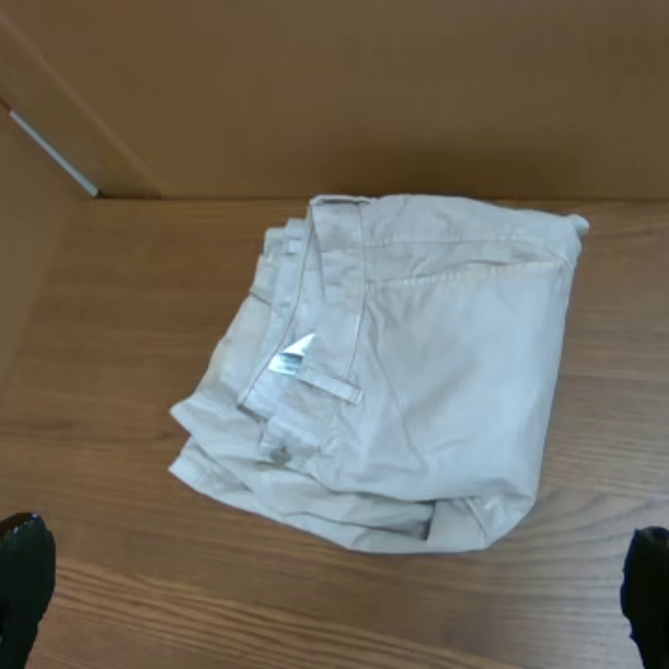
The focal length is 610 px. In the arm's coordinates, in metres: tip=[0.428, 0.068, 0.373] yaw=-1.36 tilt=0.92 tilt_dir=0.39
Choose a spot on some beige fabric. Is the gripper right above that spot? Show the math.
Beige fabric: pixel (374, 446)
Where the gripper would land: (463, 607)
Gap right in the picture ~ -0.055 m
Gap up in the picture ~ 0.108 m
Picture right, in the arm's axes = (cos(yaw), sin(yaw)) = (cos(-1.36), sin(-1.36)) = (0.209, -0.978)
Picture up, in the arm's axes = (-sin(yaw), cos(yaw)) = (0.978, 0.209)
Move = gap right * picture right + gap up * picture up = -0.055 * (0.209, -0.978) + 0.108 * (0.978, 0.209) = (0.094, 0.076) m
New position = tip + move = (0.428, 0.068) + (0.094, 0.076) = (0.522, 0.144) m
Length of the move = sqrt(0.094**2 + 0.076**2) = 0.121 m
Lined up (within 0.02 m)? 0.121 >= 0.02, so no
